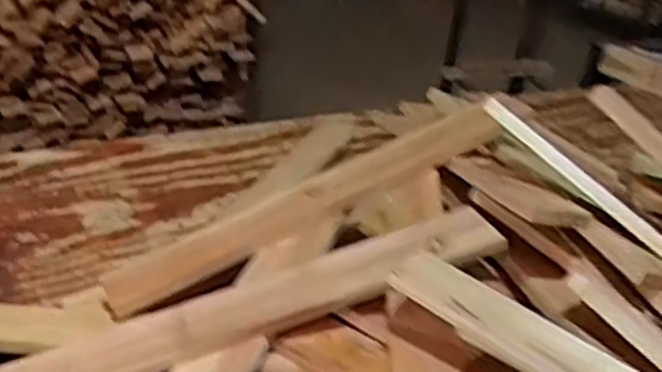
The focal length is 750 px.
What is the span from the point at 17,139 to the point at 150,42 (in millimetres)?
453

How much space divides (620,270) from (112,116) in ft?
5.753

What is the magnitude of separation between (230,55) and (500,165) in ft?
5.096

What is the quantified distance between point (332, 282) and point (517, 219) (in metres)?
0.190

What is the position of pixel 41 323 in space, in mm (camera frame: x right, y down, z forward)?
(-285, 135, 732)

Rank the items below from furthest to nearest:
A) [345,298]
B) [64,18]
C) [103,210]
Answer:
[64,18], [103,210], [345,298]

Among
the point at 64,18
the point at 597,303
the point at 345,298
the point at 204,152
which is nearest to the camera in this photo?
the point at 597,303

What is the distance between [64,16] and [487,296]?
1.658 meters

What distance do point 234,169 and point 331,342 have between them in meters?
0.465

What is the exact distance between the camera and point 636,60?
1.750 metres

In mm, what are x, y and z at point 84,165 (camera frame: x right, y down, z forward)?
(-353, -30, 1069)

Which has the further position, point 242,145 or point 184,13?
point 184,13

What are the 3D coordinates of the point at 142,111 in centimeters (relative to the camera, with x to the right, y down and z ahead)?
(-55.4, -21.9, 220.7)

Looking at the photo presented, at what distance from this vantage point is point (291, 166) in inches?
43.65

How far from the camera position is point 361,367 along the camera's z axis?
0.655 m

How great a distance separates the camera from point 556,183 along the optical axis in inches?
30.58

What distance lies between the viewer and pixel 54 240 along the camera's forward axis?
35.47 inches

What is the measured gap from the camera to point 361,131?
1297 millimetres

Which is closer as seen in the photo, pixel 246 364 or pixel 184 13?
pixel 246 364

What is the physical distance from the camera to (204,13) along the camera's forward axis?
2186 millimetres

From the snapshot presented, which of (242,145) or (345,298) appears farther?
(242,145)

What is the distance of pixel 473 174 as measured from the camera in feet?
2.644

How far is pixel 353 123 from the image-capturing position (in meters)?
1.346
